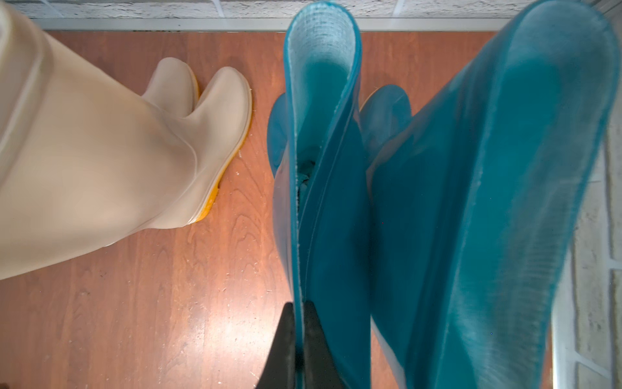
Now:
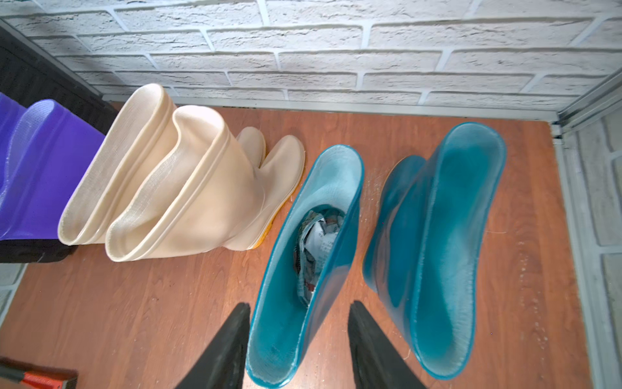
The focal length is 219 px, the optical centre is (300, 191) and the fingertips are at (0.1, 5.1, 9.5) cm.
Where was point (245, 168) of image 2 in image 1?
[138, 116]
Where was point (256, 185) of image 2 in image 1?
[170, 139]
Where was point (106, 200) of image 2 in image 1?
out of view
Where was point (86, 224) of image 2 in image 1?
out of view
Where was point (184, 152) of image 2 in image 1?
out of view
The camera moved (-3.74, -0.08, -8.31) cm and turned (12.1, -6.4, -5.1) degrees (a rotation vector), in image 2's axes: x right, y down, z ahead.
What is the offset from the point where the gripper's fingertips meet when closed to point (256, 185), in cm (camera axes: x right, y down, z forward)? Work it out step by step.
Same point in image 1: (170, 139)
Lens distortion: small
Corrected for the turn = (170, 139) rotated by (-12.1, 6.4, 5.1) degrees = (207, 178)
Shift in x = 207 − 256 = -49 px
Pixels from centre = 207 − 300 = -93 px
Depth = (focal length × move right − pixels from centre × move ahead) / shift = (219 × (-3.74) − (-93) × (-8.31)) / (-49) = (-819.06 − 772.83) / (-49) = -1591.89 / (-49) = 32.5 cm
Right of the camera = (x − centre x) × depth / focal length = (256 − 300) × 32.5 / 219 = -6.5 cm
Down from the camera = (y − centre y) × depth / focal length = (185 − 191) × 32.5 / 219 = -0.9 cm
Offset = (right, down, depth) − fingertips = (-6.5, -0.9, 32.5) − (0.1, 5.1, 9.5) = (-6.6, -6.0, 23.0) cm
Would the fingertips close on that exact spot? no
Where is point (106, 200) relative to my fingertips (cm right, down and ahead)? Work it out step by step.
Same point in image 1: out of view, so can't triangulate
Estimated depth ≈ 22.0 cm
Right of the camera = (x − centre x) × depth / focal length = (106 − 300) × 22.0 / 219 = -19.5 cm
Down from the camera = (y − centre y) × depth / focal length = (200 − 191) × 22.0 / 219 = 0.9 cm
Offset = (right, down, depth) − fingertips = (-19.5, 0.9, 22.0) − (0.1, 5.1, 9.5) = (-19.6, -4.2, 12.5) cm
Would the fingertips close on that exact spot? no
